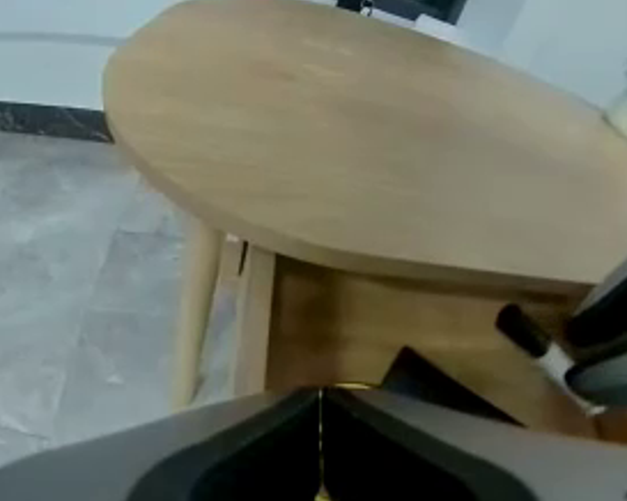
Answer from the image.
Give me the range from the camera to the drawer seen at <357, 315>.
Answer: 27.1 cm.
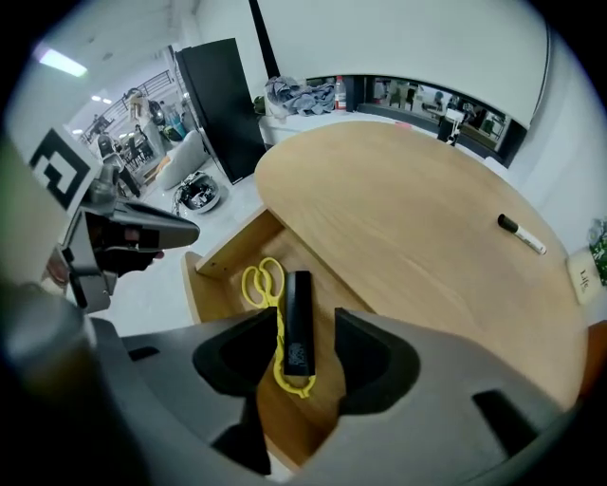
Give me the range from the camera to the black bar seen at <300, 324>.
Answer: 18.4 cm.
